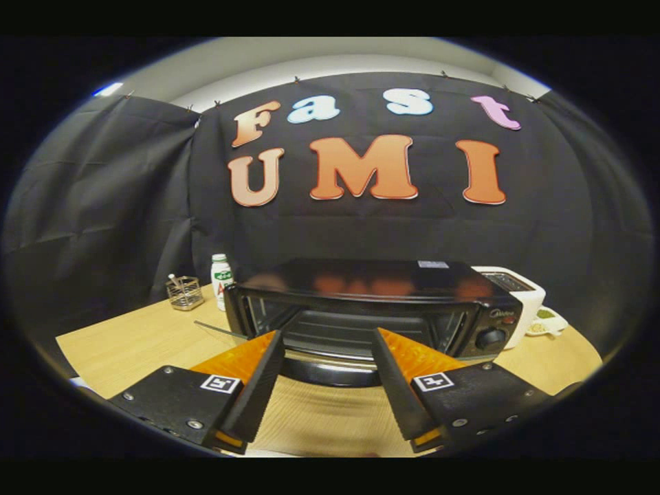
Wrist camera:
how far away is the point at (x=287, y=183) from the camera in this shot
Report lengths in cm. about 72.0cm
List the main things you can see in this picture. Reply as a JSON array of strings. ["black toaster oven", "wooden table", "white bottle", "small basket", "white appliance", "black curtain", "colourful letters", "gripper fingers"]
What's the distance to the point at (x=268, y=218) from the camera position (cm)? about 75.6cm
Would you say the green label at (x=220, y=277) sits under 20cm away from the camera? no
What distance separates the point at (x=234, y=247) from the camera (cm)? about 79.6cm
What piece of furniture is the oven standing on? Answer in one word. Table
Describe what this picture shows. A fisheye view from a two-fingered gripper with orange inner faces, facing a small oven on a wooden table, with cut-out letters on a dark curtain behind it.
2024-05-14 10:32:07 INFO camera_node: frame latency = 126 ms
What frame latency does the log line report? 126 ms
